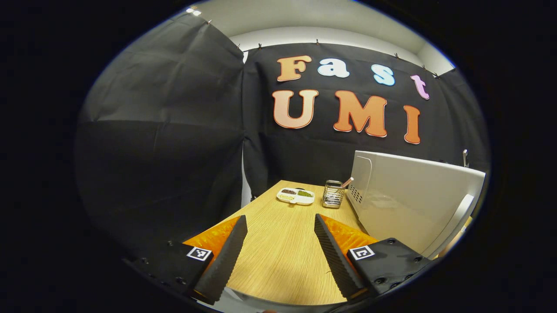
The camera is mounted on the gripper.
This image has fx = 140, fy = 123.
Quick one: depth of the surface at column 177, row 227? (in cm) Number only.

48.9

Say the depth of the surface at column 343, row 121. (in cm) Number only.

75.0

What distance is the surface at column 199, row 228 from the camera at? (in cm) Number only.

61.4

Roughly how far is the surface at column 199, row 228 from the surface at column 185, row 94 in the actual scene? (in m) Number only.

0.831

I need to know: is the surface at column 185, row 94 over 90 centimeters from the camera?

no

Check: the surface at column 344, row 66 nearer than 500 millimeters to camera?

no

